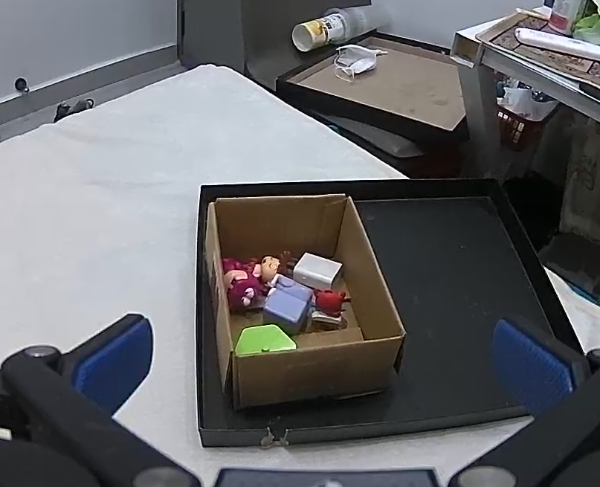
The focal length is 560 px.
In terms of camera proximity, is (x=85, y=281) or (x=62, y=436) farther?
(x=85, y=281)

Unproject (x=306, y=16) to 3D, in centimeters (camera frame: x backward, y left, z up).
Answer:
(-115.2, -1.2, 50.1)

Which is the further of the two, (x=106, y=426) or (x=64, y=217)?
(x=64, y=217)

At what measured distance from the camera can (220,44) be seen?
5.895 feet

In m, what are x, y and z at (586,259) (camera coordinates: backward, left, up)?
(-1.078, -0.616, -0.045)

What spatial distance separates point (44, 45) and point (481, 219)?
5.044 feet

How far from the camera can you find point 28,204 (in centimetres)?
69.3

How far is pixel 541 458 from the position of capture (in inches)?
2.54

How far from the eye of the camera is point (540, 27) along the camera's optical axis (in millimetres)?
727

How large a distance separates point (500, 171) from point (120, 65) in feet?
4.669

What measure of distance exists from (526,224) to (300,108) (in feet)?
1.676

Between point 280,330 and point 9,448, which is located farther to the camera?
point 280,330

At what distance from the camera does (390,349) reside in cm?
46.9

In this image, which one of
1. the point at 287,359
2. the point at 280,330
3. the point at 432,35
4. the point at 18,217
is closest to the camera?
the point at 287,359

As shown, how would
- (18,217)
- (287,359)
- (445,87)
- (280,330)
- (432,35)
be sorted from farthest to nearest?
(432,35), (445,87), (18,217), (280,330), (287,359)

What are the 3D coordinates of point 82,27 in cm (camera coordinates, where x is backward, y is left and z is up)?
(-167.0, 74.8, 71.7)

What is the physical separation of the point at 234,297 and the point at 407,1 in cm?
95.3

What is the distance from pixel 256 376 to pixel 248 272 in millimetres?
163

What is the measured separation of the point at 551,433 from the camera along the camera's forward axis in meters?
0.069

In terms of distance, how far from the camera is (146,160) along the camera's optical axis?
2.566 ft

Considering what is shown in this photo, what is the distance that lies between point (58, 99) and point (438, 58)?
1.277 meters

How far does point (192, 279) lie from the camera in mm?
624

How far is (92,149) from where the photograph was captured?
2.608ft
